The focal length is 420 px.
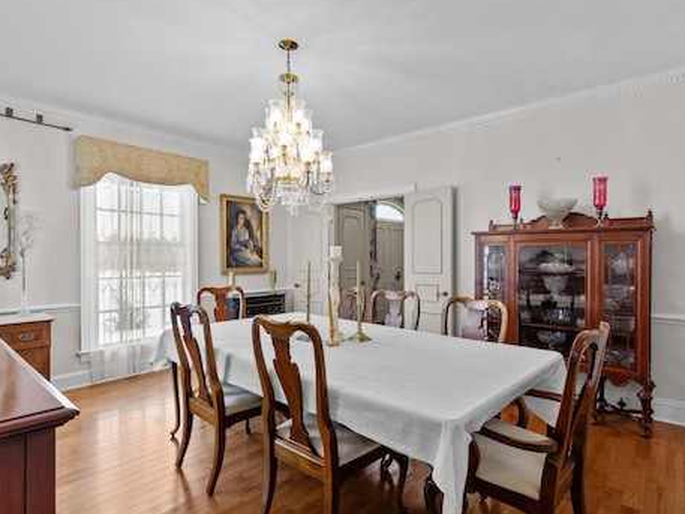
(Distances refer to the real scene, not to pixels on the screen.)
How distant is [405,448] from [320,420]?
1.21ft

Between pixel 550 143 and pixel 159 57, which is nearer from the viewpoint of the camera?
pixel 159 57

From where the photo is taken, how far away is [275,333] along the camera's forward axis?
5.73 feet

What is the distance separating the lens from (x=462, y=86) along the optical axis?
330cm

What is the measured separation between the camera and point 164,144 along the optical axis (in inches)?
183

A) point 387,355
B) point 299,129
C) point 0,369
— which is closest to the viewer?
point 0,369

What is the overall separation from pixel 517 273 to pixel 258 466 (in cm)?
241

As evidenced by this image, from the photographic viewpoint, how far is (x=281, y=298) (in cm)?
568

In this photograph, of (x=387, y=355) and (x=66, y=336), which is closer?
(x=387, y=355)

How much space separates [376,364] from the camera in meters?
2.09

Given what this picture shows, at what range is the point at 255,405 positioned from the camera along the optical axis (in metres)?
2.44

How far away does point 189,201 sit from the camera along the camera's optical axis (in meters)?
4.85

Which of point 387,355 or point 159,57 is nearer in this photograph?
point 387,355

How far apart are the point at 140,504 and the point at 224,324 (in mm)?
1302

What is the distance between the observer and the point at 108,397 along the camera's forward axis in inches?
147

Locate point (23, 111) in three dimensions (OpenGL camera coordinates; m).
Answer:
(-2.78, 1.27, -3.75)

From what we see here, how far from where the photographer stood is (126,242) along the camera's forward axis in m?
4.38

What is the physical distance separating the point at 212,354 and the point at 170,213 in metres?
2.97

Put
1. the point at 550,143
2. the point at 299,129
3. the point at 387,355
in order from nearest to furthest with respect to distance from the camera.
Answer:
the point at 387,355 < the point at 299,129 < the point at 550,143

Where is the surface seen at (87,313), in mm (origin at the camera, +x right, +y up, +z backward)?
(-2453, -553, -4111)

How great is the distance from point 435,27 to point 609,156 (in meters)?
1.90

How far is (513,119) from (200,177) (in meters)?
3.37

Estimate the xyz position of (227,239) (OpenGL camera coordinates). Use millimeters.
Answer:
(-1403, 217, -5158)
